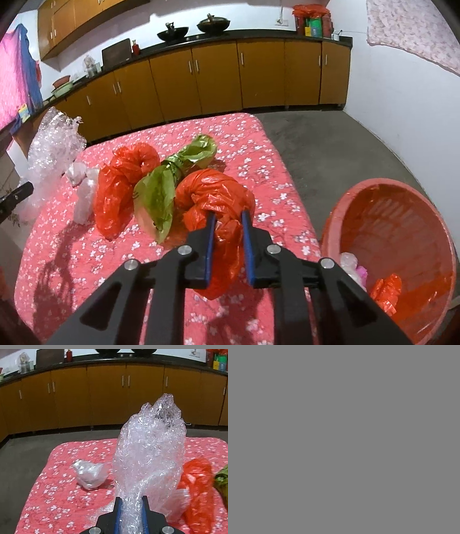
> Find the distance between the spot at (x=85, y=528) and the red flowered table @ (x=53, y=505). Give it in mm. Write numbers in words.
Eighty millimetres.
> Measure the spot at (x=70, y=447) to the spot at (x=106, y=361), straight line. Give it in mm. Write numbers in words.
One thousand two hundred eighteen millimetres.
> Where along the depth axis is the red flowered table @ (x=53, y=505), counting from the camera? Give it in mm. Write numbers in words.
Two hundred forty-seven millimetres.
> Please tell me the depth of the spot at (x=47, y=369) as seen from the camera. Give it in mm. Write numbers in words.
One thousand three hundred sixty-four millimetres.
